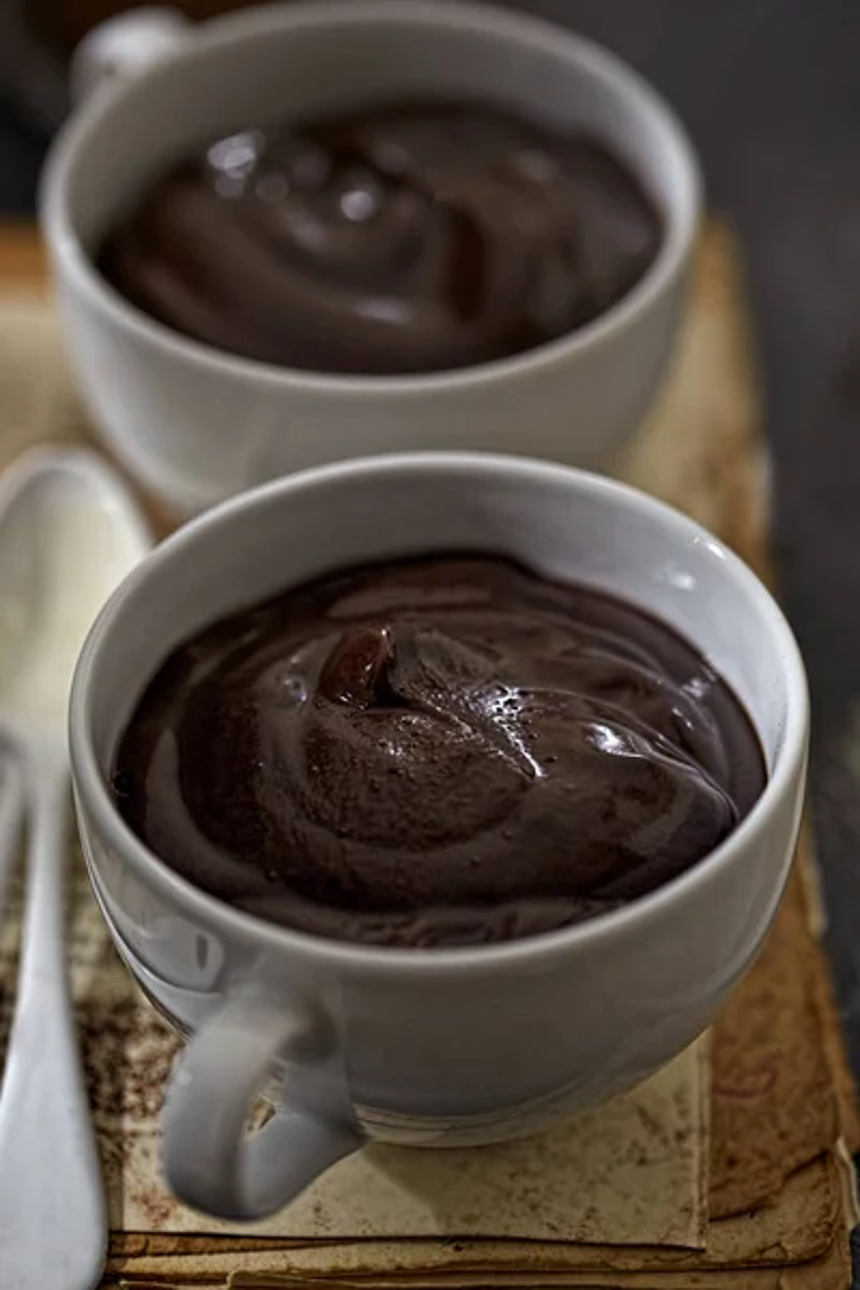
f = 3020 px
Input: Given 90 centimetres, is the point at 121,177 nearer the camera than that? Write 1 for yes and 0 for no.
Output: 1
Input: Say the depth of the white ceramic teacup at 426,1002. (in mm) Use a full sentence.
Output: The white ceramic teacup at 426,1002 has a depth from the camera of 377 millimetres.
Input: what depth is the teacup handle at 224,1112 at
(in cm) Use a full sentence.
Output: The z-distance from the camera to the teacup handle at 224,1112 is 36.9 centimetres.
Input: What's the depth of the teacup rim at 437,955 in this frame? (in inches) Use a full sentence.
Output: From the viewpoint of this photo, the teacup rim at 437,955 is 14.8 inches away.
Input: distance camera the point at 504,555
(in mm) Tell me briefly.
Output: The depth of the point at 504,555 is 460 millimetres.
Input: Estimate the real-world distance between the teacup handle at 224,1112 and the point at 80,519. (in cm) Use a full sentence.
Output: The estimated distance from the point at 80,519 to the teacup handle at 224,1112 is 18.4 centimetres.
